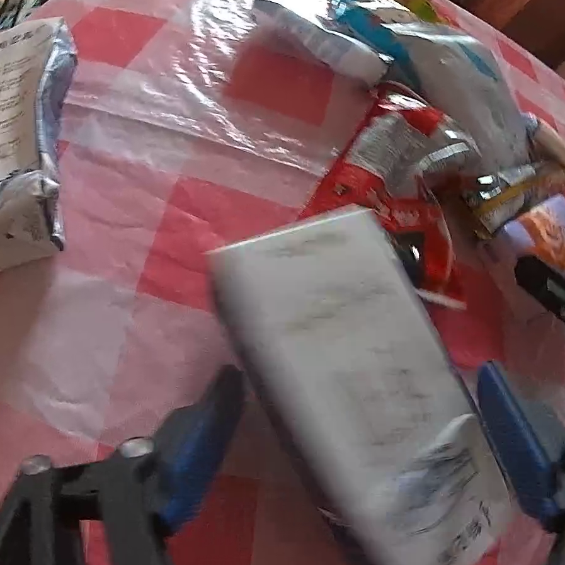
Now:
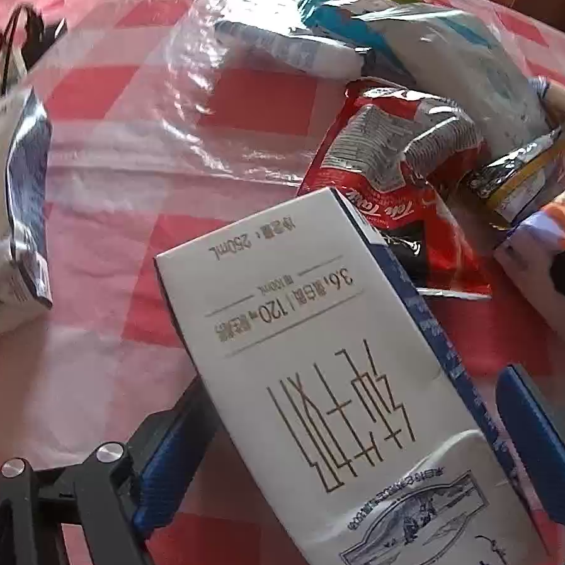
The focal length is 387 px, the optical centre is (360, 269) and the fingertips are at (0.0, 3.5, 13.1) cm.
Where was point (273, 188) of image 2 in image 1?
[292, 171]
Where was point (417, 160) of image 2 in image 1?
[428, 176]
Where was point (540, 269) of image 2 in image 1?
[508, 265]
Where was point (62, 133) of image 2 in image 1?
[82, 72]
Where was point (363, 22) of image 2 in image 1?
[390, 32]
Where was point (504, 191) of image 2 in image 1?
[489, 205]
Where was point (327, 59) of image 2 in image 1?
[354, 60]
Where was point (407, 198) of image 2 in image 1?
[415, 208]
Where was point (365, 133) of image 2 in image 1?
[392, 142]
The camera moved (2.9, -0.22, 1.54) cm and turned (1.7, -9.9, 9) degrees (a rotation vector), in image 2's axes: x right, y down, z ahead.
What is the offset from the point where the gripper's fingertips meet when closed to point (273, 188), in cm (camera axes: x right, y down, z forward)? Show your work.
Match in image 1: (292, 171)
Lens distortion: small
With the camera's turn undone = (292, 171) rotated by (-1.7, 9.9, -9) degrees = (346, 191)
Shift in x = 346 − 273 = 73 px
Pixels from centre = 346 − 360 = -14 px
Depth = (focal length × move right − pixels from centre × move ahead) ÷ shift = (387 × 2.9 − (-14) × 1.54) ÷ 73 = (1122.3 − (-21.56)) ÷ 73 = 1143.86 ÷ 73 = 15.7 cm
Right of the camera ≈ -3.6 cm
Down from the camera ≈ -3.4 cm
From the fingertips = (right, down, depth) − fingertips = (-3.6, -3.4, 15.7) − (0.0, 3.5, 13.1) = (-3.6, -6.9, 2.6) cm
Would closing now pinch that exact spot? no
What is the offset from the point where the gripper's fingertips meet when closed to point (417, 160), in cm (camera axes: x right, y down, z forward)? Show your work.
Match in image 1: (428, 176)
Lens distortion: small
With the camera's turn undone = (428, 176) rotated by (-1.7, 9.9, -9) degrees = (483, 169)
Shift in x = 483 − 417 = 66 px
Pixels from centre = 483 − 360 = 123 px
Depth = (focal length × move right − pixels from centre × move ahead) ÷ shift = (387 × 2.9 − 123 × 1.54) ÷ 66 = (1122.3 − 189.42) ÷ 66 = 932.88 ÷ 66 = 14.1 cm
Right of the camera ≈ 2.2 cm
Down from the camera ≈ -4.1 cm
From the fingertips = (right, down, depth) − fingertips = (2.2, -4.1, 14.1) − (0.0, 3.5, 13.1) = (2.2, -7.6, 1.0) cm
Would closing now pinch that exact spot? no
